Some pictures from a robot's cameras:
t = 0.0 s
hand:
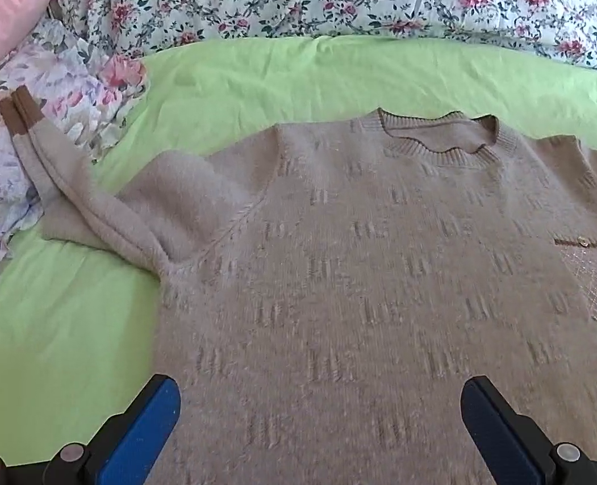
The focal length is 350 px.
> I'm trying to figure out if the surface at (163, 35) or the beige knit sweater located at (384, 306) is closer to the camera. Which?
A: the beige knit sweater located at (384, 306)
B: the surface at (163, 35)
A
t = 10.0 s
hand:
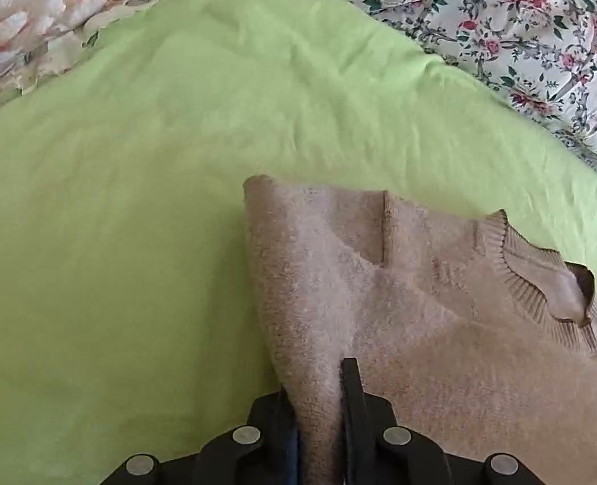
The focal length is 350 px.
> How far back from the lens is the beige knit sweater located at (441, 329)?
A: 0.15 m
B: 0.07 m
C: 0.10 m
A
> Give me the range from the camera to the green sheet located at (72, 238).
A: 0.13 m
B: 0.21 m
A
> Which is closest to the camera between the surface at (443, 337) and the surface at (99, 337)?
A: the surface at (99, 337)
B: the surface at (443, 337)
A
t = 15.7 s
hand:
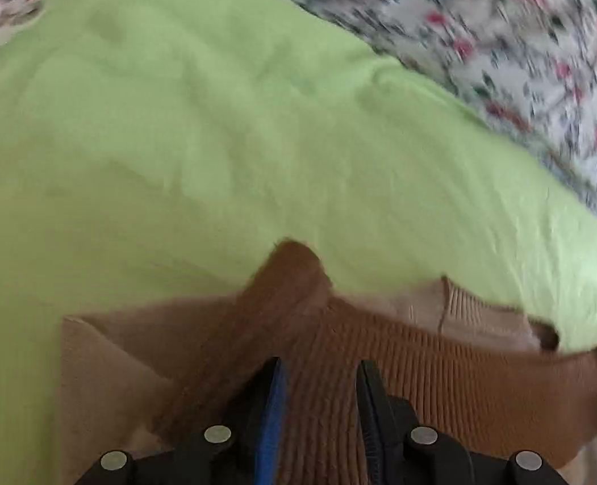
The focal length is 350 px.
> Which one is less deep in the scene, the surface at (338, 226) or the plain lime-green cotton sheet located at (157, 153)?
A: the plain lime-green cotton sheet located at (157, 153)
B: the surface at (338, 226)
A
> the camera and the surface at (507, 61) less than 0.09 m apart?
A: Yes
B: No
B
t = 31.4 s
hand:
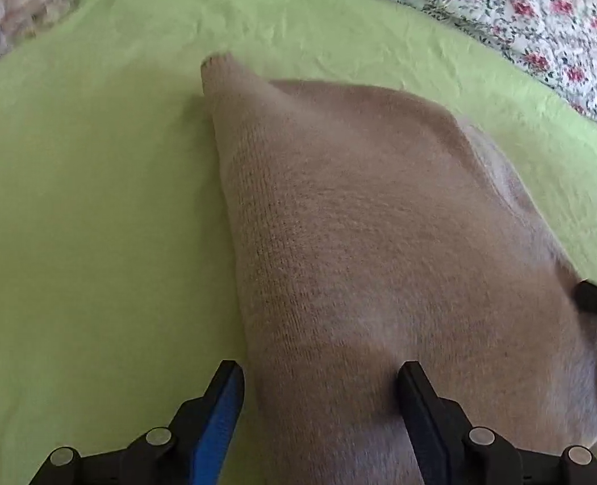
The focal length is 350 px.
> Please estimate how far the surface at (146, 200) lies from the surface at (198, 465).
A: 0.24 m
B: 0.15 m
B
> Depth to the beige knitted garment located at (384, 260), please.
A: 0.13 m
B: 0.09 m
A
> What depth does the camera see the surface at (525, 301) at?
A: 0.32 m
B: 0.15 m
B
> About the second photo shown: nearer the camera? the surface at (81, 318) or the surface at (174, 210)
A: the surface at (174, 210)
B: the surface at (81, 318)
B
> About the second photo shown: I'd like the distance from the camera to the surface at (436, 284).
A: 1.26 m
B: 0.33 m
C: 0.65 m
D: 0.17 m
D
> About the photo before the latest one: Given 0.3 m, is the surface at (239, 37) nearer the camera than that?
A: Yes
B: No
A
